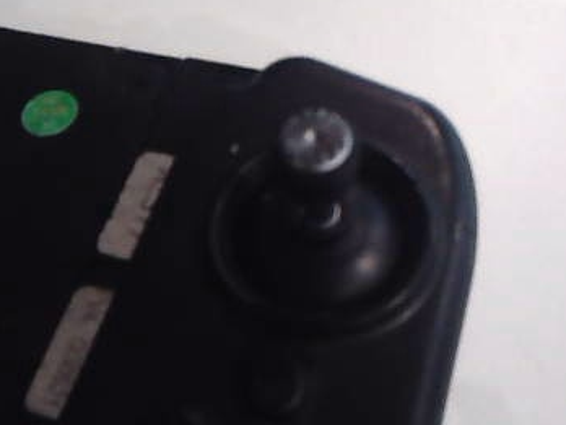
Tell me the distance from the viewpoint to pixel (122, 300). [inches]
4 inches
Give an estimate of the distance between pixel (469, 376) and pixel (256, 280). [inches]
2 inches
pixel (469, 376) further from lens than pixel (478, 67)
Nope
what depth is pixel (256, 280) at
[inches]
4 inches
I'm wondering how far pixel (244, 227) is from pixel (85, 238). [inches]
1 inch
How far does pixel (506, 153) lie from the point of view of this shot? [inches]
6 inches
